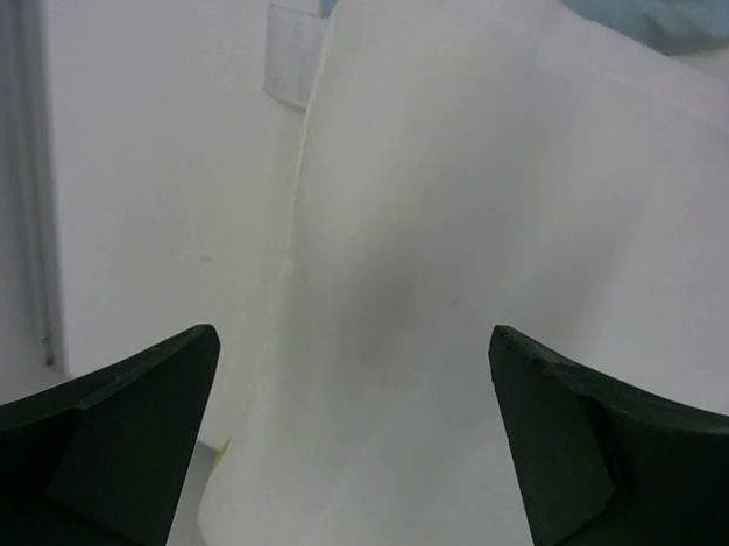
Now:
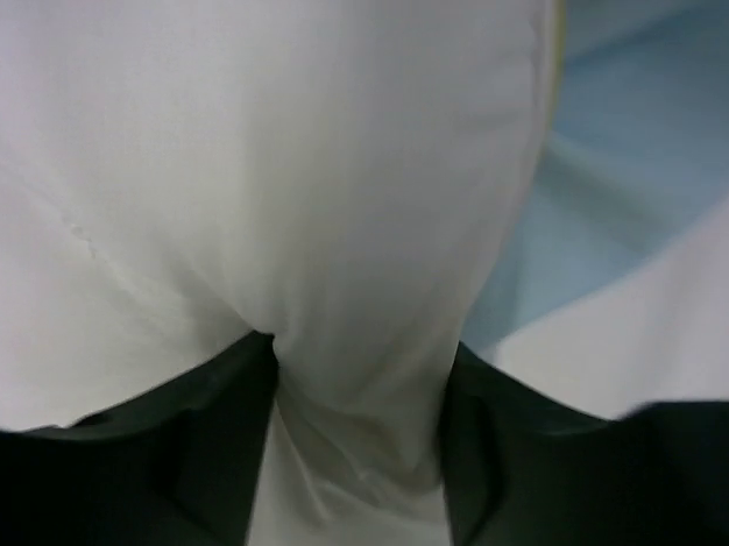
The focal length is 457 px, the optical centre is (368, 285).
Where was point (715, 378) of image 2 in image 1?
out of view
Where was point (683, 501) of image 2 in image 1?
on the gripper
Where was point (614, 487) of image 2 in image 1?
on the gripper
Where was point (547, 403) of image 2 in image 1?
on the gripper
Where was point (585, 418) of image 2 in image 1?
on the gripper
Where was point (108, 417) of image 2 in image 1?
on the gripper
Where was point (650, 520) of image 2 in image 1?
on the gripper
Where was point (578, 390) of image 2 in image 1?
out of view
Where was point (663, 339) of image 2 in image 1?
out of view
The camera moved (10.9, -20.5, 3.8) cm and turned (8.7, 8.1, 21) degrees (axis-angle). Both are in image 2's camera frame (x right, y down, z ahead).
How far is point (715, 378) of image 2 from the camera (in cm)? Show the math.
In image 1: out of view, so can't triangulate
Depth by eye ≈ 21.1 cm
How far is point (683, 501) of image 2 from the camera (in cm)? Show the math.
In image 1: it moves with the camera, so can't triangulate
Depth by eye ≈ 3.4 cm
